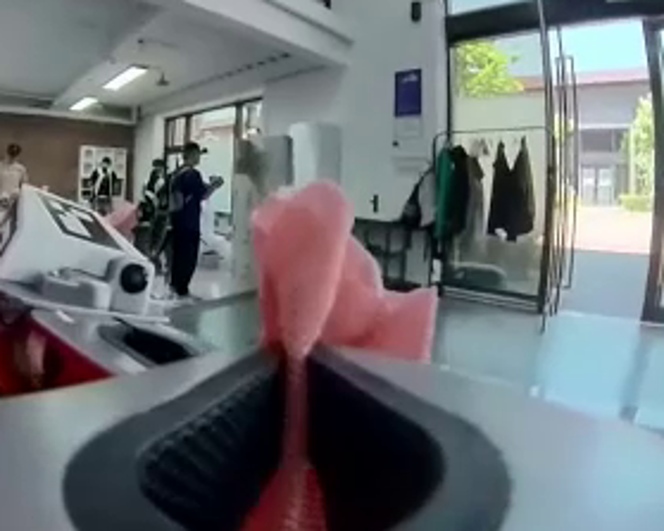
Distance of the point at (277, 25) from the lens?
Answer:
roughly 2.56m
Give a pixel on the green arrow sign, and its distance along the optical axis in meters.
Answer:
no green arrow sign in view
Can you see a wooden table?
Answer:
no
